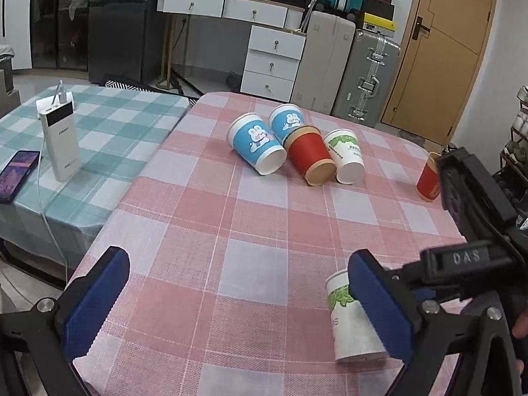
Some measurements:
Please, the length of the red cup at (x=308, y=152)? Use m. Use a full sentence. At full length, the red cup at (x=308, y=152) measures close to 0.102 meters.
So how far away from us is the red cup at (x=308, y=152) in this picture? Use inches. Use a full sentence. From the viewpoint of this photo, the red cup at (x=308, y=152) is 16.2 inches away.
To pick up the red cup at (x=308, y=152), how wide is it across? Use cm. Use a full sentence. The red cup at (x=308, y=152) is approximately 6.1 centimeters in width.
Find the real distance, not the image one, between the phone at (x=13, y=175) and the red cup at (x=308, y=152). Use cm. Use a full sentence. The actual distance between the phone at (x=13, y=175) and the red cup at (x=308, y=152) is close to 59.5 centimeters.
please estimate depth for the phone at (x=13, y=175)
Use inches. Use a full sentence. The phone at (x=13, y=175) has a depth from the camera of 16.1 inches.
